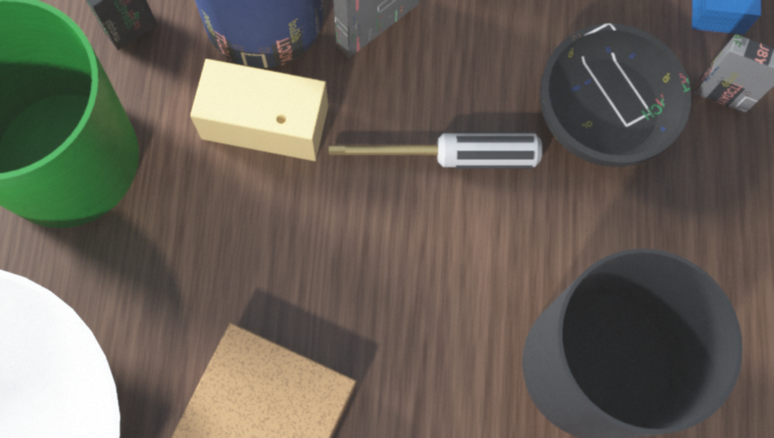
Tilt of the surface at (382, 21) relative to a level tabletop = 90°
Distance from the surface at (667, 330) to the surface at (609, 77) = 159 mm
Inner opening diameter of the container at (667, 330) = 81 mm
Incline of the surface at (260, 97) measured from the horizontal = 0°
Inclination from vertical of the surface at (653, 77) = 41°
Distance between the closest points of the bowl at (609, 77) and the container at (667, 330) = 70 mm
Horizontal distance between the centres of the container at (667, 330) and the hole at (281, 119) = 222 mm
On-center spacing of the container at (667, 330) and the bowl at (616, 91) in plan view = 155 mm
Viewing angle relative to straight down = 16°
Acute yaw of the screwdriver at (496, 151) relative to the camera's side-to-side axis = 0°
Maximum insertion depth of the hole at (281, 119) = 4 mm
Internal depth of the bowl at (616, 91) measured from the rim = 22 mm
